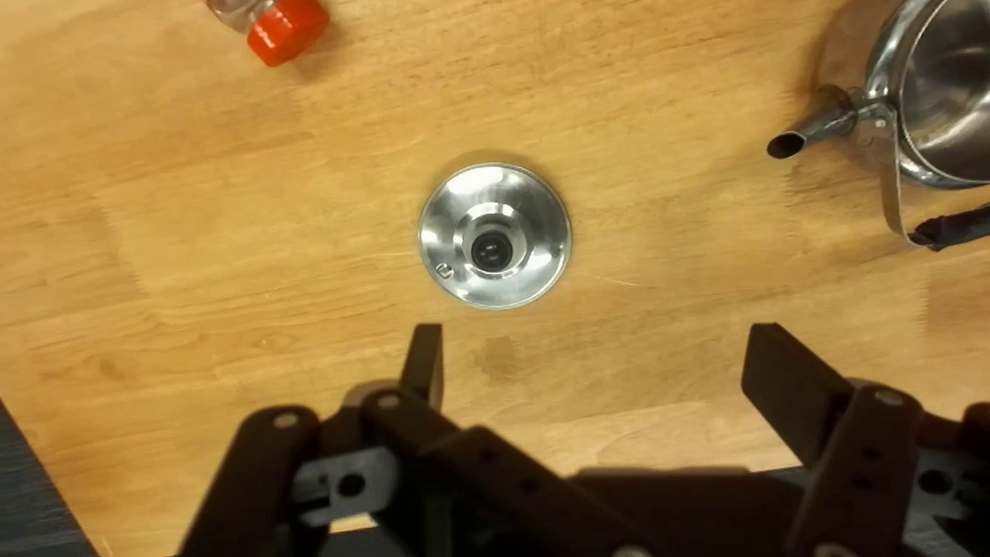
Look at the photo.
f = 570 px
Quick check: width of the silver lid? Roughly is fine. Answer: About 4 inches across.
How far away does the silver kettle sit from the point where this was shot? Roughly is fine. Answer: I'd say 10 inches.
What's the depth to the silver lid? Roughly is fine. Answer: I'd estimate 13 inches.
distance the silver lid at x=493, y=221 and the silver kettle at x=902, y=76
Roughly is fine. Answer: About 8 inches, straight-line.
